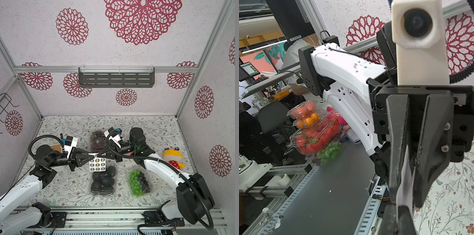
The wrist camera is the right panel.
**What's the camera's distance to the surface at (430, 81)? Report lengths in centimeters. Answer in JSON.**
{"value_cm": 14.5}

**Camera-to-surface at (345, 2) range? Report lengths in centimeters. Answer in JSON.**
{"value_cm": 65.1}

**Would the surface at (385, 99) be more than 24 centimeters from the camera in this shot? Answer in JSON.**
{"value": false}

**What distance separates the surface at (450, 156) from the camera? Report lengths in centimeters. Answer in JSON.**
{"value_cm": 14.8}

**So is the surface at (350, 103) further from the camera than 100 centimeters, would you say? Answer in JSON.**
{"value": false}

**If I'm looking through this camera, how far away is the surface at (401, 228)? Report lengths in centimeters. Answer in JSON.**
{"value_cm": 7.4}

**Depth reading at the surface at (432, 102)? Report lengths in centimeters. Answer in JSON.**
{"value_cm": 12.9}

